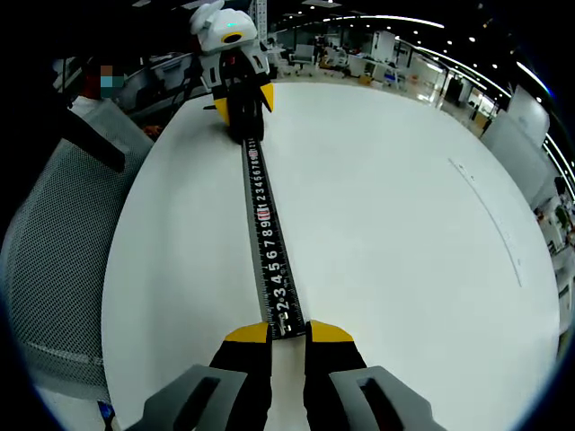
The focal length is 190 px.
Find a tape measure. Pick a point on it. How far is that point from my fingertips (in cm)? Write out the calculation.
Where the fingertips would meet: at (295, 314), depth ≈ 12.5 cm
Tape measure: at (278, 294), depth ≈ 12.9 cm
Forward = object depth − fingertip depth = 12.9 − 12.5 = 0.4 cm
Right of the fingertips ≈ -1.2 cm
Down from the fingertips ≈ -1.5 cm
Total distance = √(forward² + right² + down²) = √(0.4² + (-1.2)² + (-1.5)²) = 2.0 cm
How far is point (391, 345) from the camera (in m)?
0.113
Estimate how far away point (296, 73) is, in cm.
302.7
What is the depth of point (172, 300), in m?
0.129
